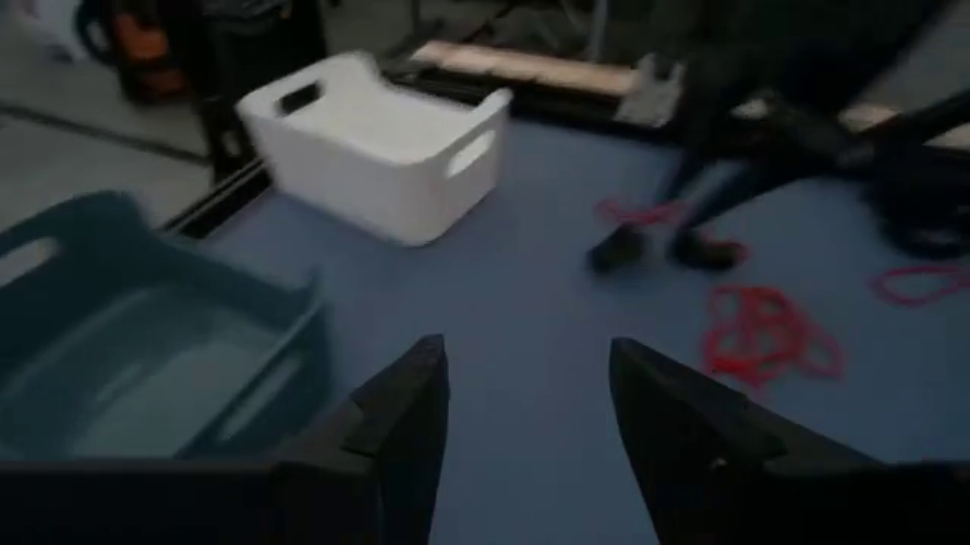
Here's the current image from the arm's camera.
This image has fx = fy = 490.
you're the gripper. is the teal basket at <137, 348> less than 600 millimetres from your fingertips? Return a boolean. true
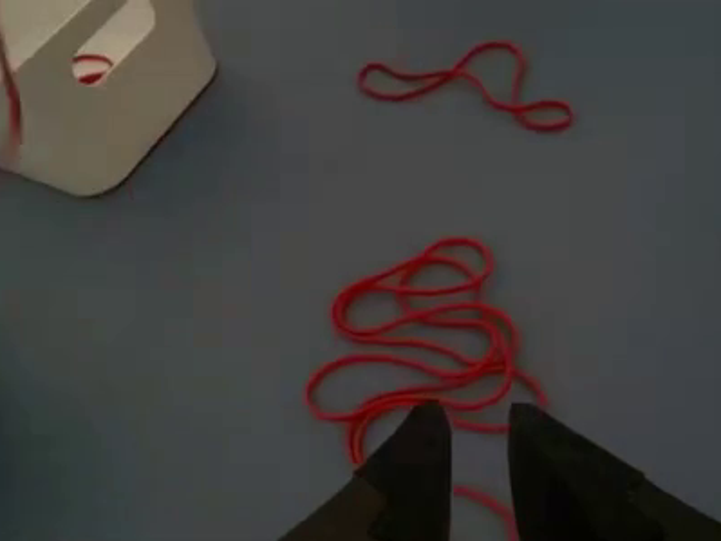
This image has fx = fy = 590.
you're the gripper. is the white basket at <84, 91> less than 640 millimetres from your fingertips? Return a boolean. true
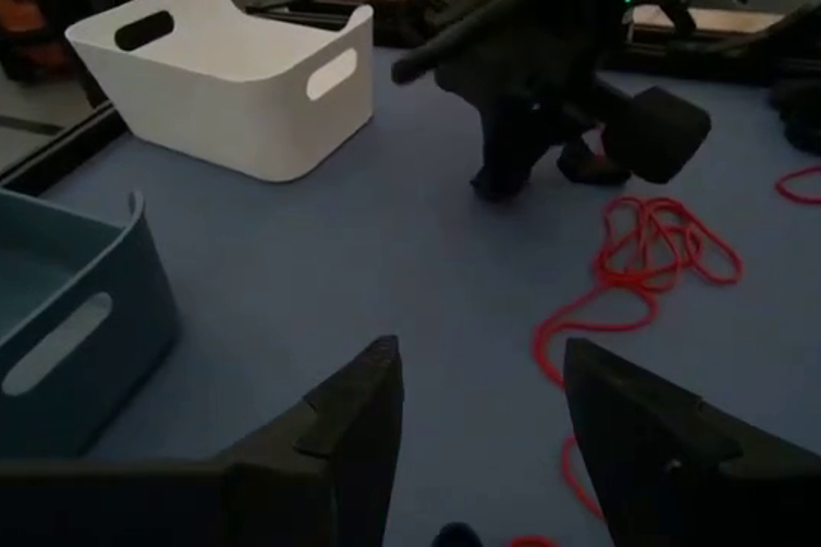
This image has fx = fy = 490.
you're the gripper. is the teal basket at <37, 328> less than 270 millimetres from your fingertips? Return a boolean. true
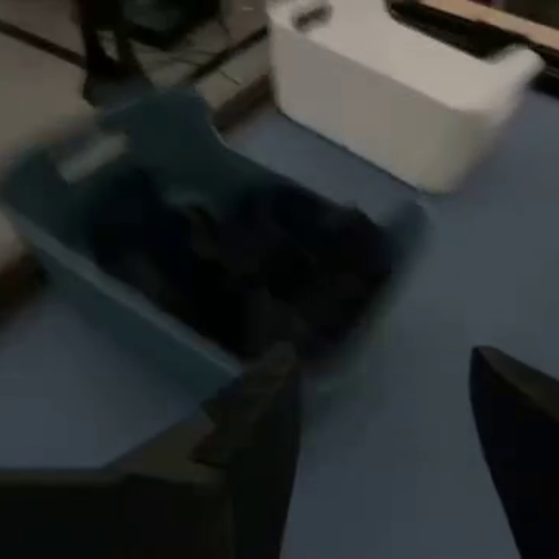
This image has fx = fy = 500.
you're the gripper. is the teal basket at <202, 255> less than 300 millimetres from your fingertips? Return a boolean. true
